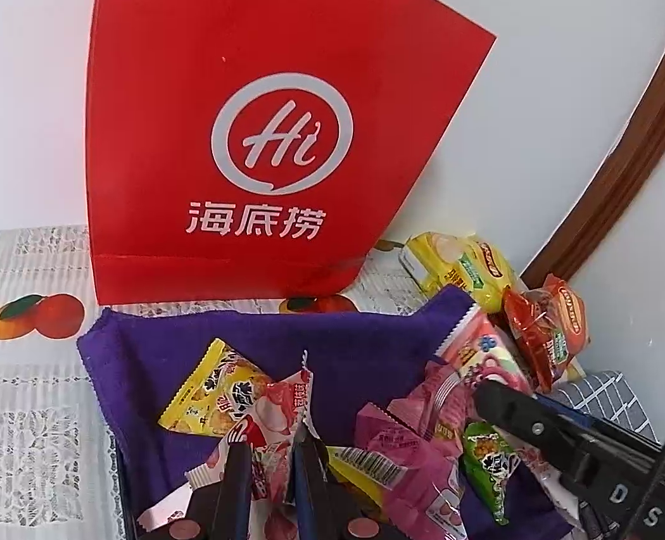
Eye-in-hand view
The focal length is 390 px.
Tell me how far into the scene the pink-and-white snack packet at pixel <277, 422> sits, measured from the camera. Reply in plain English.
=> 12.5 centimeters, roughly.
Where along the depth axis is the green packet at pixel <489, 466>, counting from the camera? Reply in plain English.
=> I'd say 21.8 centimeters.
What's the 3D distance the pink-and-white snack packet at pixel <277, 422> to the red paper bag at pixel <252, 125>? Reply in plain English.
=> The distance is about 16.1 centimeters.
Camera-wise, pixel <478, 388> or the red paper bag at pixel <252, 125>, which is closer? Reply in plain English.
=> Pixel <478, 388> is in front.
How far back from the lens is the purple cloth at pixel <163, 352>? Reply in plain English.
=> Approximately 22.7 centimeters.
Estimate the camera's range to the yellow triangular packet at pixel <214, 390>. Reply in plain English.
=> 21.1 centimeters from the camera.
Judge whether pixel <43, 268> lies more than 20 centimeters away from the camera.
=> yes
